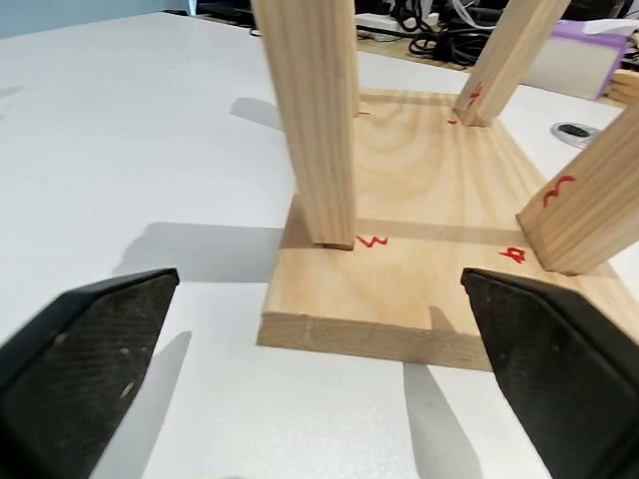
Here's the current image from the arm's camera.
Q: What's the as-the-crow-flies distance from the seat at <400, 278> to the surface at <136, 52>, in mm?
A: approx. 479 mm
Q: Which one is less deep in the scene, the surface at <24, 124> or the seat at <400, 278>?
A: the seat at <400, 278>
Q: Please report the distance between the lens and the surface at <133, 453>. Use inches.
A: approx. 3.7 in
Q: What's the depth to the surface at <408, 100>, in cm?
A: approx. 26.2 cm
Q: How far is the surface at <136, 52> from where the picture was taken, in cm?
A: approx. 39.8 cm
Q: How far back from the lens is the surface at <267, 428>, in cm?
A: approx. 10.1 cm
